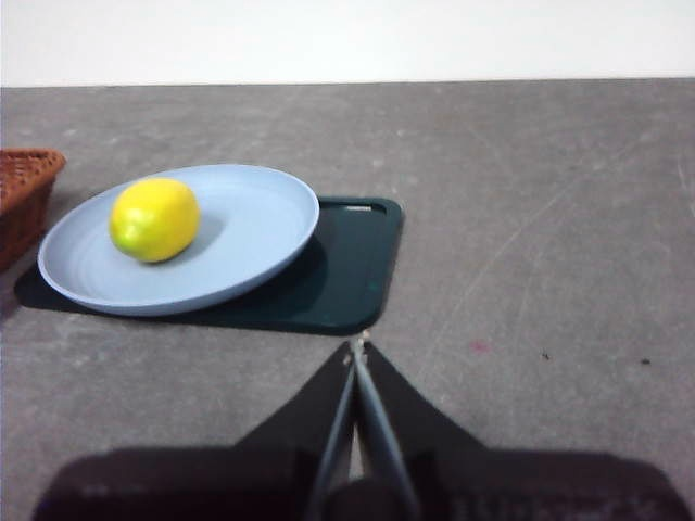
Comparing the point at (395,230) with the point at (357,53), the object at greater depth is the point at (357,53).
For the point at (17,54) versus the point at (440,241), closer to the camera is the point at (440,241).
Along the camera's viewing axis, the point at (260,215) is 40.3 centimeters out.
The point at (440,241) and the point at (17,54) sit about 78.9 centimeters from each other.
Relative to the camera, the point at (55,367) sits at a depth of 29.7 centimeters.
